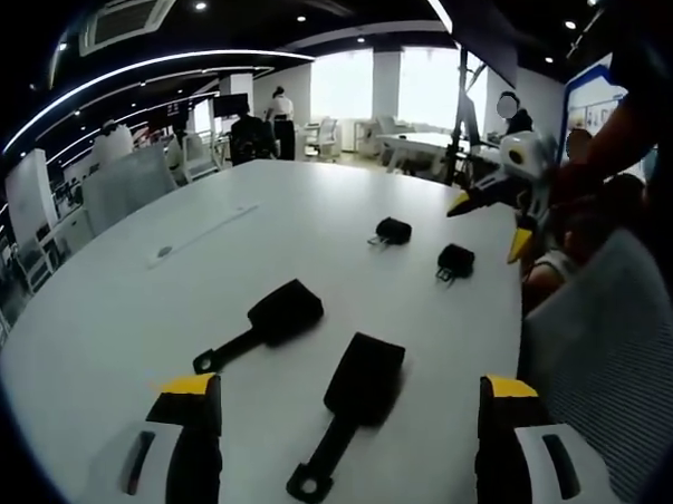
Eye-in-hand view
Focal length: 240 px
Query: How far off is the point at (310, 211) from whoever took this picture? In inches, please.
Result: 19.5 inches
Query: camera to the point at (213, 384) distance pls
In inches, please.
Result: 3.2 inches
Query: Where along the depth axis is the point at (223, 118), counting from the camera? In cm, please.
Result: 302.3 centimetres
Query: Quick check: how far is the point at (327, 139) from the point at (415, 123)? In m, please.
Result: 1.640 metres
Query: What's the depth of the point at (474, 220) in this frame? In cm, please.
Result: 45.7 centimetres
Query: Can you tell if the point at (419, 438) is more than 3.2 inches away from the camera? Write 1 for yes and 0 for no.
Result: 1
